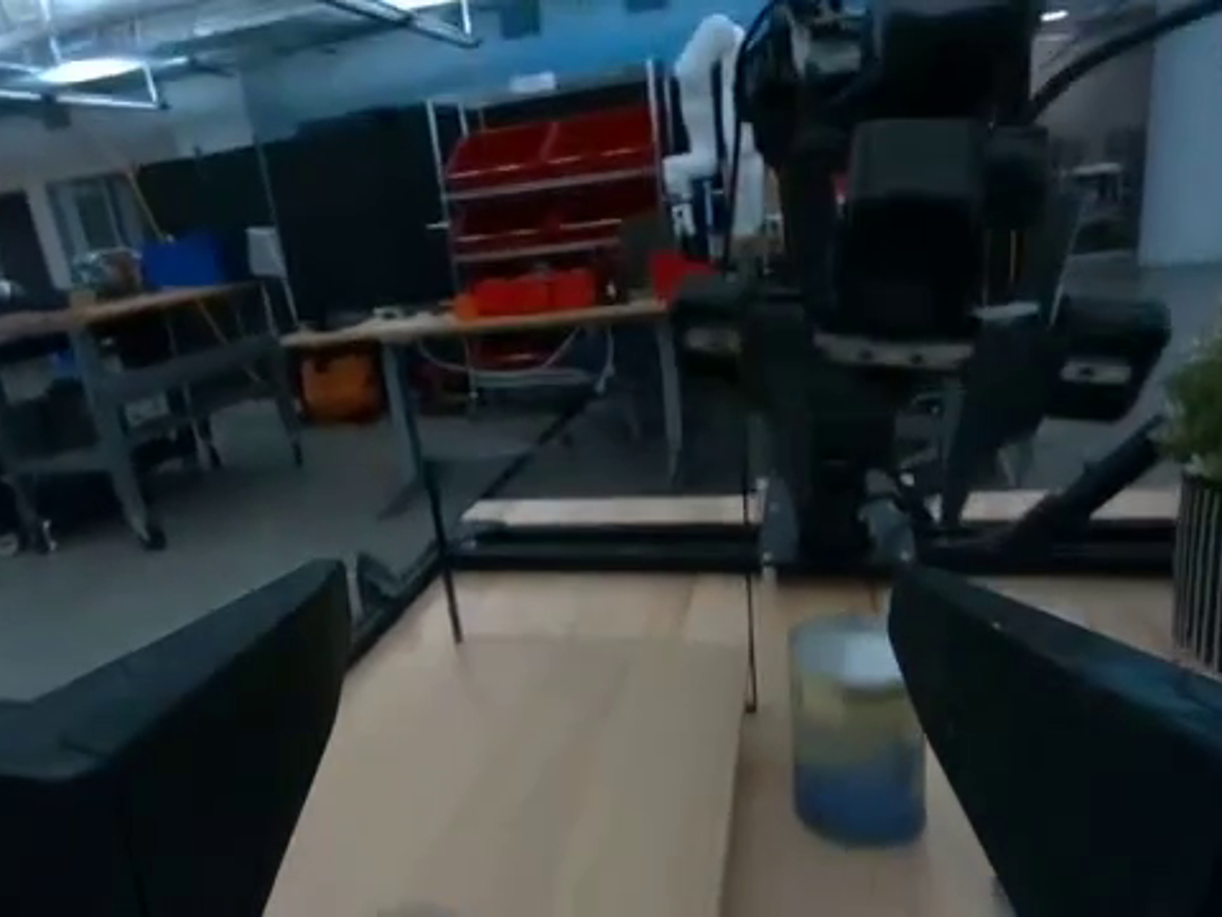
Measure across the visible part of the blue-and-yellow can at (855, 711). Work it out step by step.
Actual size ~ 11.4 cm
Edges: (852, 615), (860, 844)
Size in the image = sqrt((860 - 852)**2 + (844 - 615)**2) = 229 px
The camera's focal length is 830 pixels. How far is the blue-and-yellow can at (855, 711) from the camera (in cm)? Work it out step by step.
Depth = focal length * actual size / size in the image = 830 * 11.4 / 229 = 41.3 cm
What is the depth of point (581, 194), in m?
4.326
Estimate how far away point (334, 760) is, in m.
0.495
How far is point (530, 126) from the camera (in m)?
4.304
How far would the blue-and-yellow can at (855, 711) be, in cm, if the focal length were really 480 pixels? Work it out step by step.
Depth = focal length * actual size / size in the image = 480 * 11.4 / 229 = 23.9 cm
